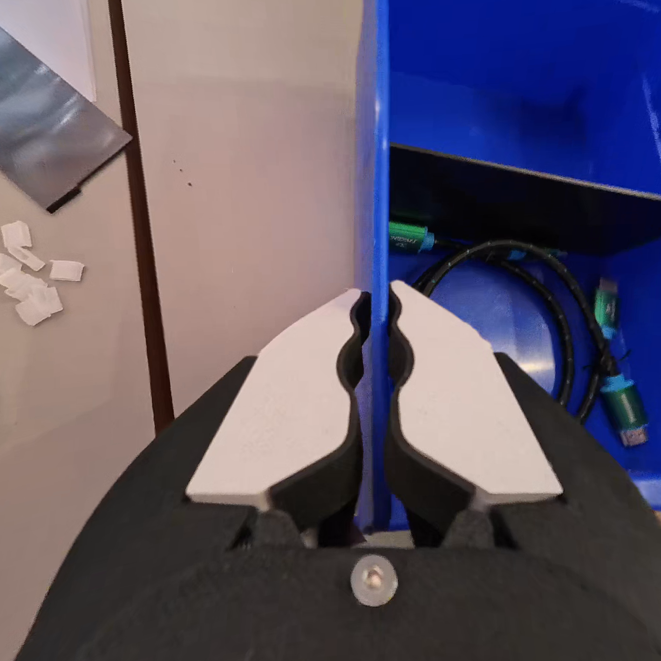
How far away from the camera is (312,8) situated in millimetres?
299

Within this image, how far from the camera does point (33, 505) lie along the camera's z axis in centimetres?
22.4

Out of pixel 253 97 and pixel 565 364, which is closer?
pixel 565 364

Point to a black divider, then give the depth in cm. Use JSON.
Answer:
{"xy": [534, 201], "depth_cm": 18.0}

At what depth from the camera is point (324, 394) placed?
0.273ft

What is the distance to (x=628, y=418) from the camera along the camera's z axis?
0.197 metres

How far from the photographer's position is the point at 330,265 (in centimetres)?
24.6

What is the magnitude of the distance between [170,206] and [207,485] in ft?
0.751

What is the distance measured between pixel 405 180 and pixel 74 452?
0.756ft

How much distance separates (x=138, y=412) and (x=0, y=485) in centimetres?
7.3

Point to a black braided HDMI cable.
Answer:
[566,337]

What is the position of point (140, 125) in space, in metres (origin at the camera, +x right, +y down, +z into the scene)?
(-0.125, -0.140, 0.269)

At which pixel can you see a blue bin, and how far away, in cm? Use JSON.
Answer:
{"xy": [377, 114], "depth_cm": 12.8}

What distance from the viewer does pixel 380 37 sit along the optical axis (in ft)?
0.431

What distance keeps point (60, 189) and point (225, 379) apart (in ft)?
0.831

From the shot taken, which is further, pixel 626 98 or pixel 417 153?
pixel 626 98

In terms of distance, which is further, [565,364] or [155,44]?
[155,44]

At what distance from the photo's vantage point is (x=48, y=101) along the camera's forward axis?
0.284 meters

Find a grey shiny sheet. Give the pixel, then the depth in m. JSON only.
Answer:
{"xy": [11, 104], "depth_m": 0.283}

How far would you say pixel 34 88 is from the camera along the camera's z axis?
0.940 feet

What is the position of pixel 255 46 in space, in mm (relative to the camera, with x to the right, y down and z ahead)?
(-54, -217, 289)
